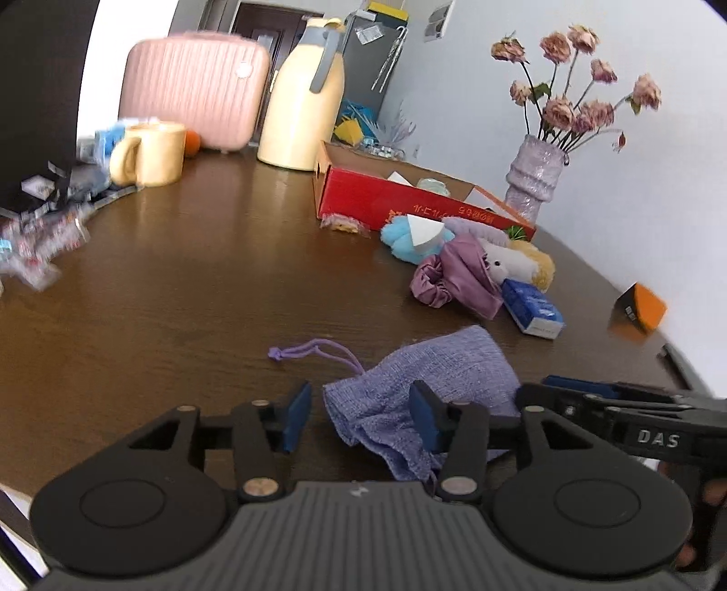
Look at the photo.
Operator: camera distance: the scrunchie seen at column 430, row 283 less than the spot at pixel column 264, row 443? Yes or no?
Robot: no
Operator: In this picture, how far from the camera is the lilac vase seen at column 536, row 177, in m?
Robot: 0.722
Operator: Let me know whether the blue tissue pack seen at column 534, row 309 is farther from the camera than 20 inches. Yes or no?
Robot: no
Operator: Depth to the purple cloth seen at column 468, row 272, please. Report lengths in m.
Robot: 0.300
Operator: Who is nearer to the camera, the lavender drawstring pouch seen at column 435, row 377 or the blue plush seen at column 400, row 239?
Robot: lavender drawstring pouch
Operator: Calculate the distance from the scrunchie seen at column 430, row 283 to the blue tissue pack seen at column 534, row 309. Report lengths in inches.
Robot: 4.8
